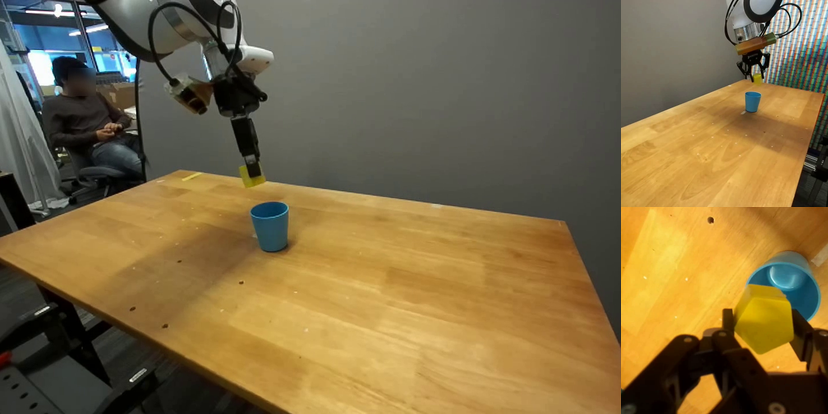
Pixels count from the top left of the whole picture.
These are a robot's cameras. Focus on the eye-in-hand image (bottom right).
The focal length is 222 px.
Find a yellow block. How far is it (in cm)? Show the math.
Position in the image: (764, 325)
Edges: (734, 319), (792, 319)
Apparent size = 792 - 734 = 58 px
Real size ≈ 3.7 cm
Distance = focal length × real size / apparent size = 222 × 3.7 / 58 = 14.2 cm
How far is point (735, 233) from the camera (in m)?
0.301
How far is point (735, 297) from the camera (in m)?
0.349
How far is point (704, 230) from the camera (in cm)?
31.4
